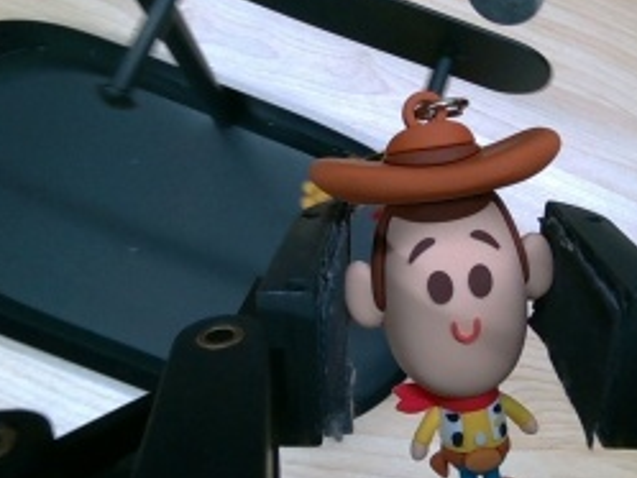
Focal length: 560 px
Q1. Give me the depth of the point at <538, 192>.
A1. Roughly 30.9 centimeters.

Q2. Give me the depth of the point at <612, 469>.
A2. Roughly 29.1 centimeters.

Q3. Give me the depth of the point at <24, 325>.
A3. Roughly 31.5 centimeters.

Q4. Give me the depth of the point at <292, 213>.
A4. Roughly 31.2 centimeters.

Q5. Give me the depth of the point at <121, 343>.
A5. Roughly 31.2 centimeters.

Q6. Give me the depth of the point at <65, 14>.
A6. Roughly 33.6 centimeters.

